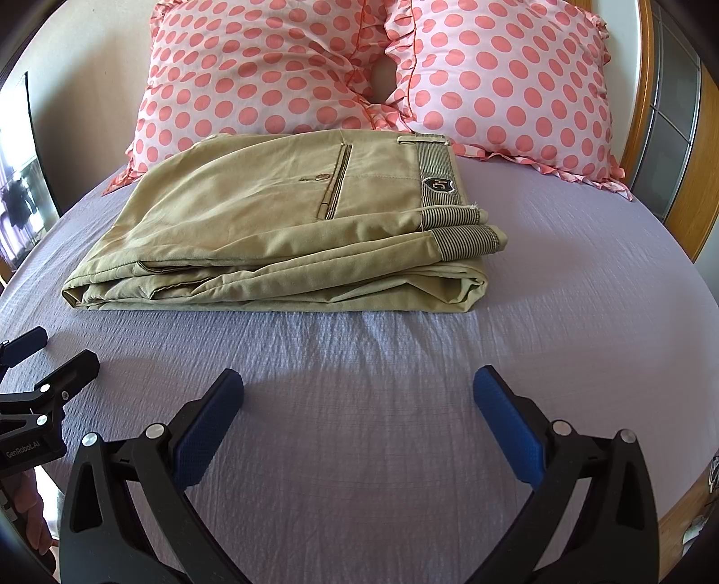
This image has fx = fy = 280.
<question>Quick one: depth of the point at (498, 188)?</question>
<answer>about 258 mm</answer>
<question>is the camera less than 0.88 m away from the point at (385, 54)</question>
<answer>yes</answer>
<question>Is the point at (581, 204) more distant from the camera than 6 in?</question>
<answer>yes</answer>
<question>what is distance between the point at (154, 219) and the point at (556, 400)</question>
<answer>about 318 mm</answer>
